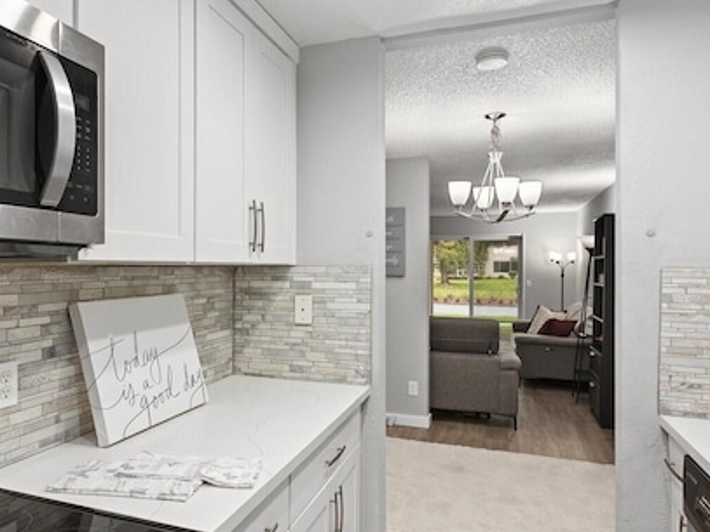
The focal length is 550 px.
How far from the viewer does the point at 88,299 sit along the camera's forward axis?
1517 mm

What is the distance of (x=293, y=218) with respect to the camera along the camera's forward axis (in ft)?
7.42

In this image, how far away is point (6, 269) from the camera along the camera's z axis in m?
1.25

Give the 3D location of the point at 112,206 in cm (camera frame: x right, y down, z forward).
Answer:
(-54, -13, 118)

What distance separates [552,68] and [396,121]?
1.21m

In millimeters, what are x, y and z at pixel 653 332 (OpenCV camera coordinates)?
(980, 221, 1935)

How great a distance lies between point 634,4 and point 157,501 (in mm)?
2086

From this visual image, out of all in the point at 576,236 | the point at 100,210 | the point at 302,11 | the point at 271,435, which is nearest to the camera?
the point at 100,210

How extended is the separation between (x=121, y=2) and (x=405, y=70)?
197cm

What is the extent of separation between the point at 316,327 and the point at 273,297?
9.0 inches

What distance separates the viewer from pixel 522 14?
81.3 inches

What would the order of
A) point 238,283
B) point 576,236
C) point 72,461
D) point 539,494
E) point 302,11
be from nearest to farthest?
1. point 72,461
2. point 302,11
3. point 238,283
4. point 539,494
5. point 576,236

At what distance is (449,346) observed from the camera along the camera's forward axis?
16.8ft

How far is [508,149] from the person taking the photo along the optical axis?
498 cm

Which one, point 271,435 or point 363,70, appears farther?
point 363,70

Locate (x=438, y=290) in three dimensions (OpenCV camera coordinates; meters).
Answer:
(1.57, 0.47, 10.79)

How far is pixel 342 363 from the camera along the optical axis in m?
2.22

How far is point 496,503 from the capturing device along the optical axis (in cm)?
328

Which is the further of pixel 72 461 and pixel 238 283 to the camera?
pixel 238 283

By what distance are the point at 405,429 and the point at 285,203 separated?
3.04 meters

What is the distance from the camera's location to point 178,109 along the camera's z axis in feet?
4.75

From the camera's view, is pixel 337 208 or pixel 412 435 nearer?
pixel 337 208

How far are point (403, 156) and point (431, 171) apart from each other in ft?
3.52
